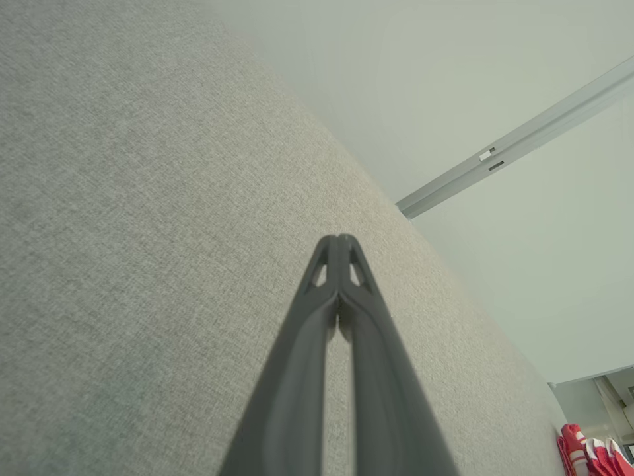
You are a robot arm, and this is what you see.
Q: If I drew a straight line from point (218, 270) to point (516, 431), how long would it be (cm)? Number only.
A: 38.6
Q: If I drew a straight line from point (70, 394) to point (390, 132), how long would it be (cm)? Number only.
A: 70.4
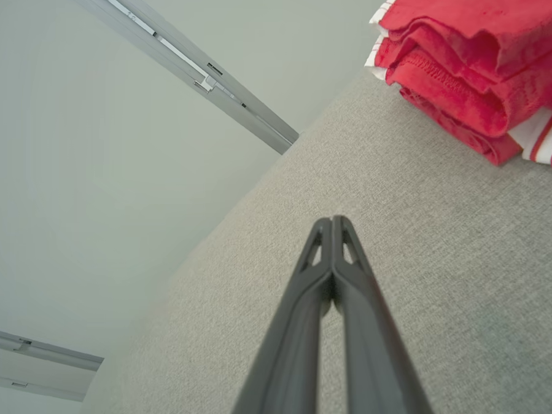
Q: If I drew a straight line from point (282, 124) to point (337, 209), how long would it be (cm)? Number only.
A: 52.6
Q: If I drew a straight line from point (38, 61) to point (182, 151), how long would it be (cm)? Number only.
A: 30.5
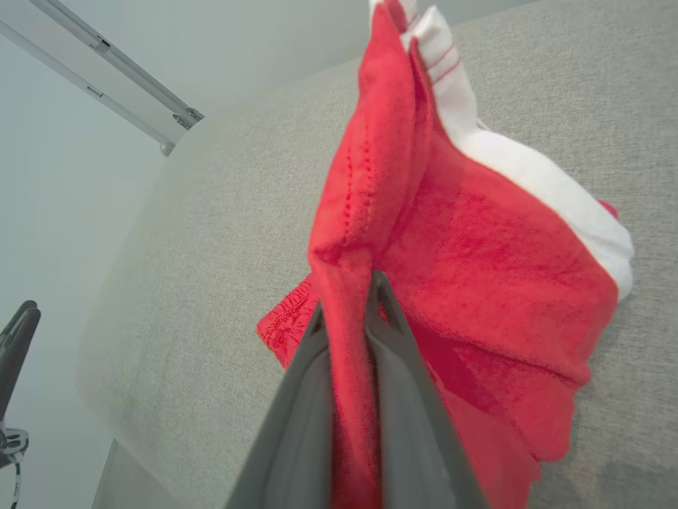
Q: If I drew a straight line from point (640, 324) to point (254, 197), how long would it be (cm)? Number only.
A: 34.2
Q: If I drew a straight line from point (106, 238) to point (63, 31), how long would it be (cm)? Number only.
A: 50.2
